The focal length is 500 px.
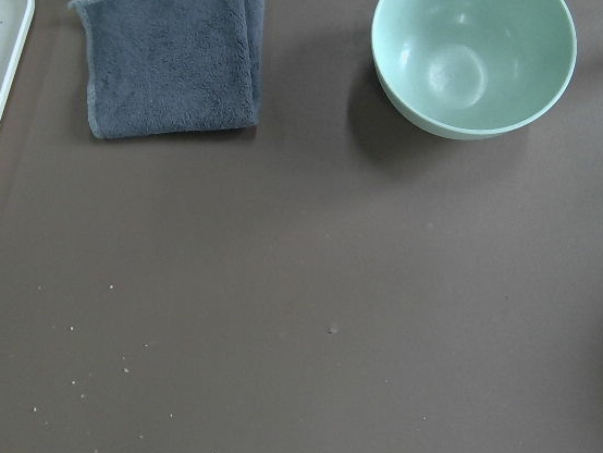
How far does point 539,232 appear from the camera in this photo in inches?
14.13

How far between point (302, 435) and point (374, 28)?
0.28 m

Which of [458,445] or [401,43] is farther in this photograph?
[401,43]

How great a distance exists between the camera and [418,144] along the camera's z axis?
1.226 feet

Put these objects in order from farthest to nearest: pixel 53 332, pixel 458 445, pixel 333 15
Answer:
pixel 333 15 > pixel 53 332 > pixel 458 445

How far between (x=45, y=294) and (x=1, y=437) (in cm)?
9.9

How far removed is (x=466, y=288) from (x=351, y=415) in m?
0.12

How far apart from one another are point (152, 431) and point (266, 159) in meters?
0.20

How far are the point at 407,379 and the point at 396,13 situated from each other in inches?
10.01

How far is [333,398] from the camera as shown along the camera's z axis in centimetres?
34.3

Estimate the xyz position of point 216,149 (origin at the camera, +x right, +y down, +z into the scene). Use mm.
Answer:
(-64, -57, 377)

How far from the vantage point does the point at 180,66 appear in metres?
0.38

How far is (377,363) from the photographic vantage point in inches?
13.63

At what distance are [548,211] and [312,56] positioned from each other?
0.692 feet

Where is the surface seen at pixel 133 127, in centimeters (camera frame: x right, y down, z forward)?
(-12.2, -7.2, 37.1)

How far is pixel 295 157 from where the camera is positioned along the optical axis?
37.5cm

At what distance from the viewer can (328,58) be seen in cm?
38.8

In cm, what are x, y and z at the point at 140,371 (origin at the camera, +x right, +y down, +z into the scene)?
(-11.1, 10.0, 35.0)

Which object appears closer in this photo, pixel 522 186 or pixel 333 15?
pixel 522 186

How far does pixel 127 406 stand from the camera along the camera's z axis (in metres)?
0.35

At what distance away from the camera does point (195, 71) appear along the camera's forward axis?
0.38 meters

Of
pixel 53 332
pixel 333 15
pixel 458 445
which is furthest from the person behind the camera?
pixel 333 15

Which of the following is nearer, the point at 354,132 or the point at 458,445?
the point at 458,445
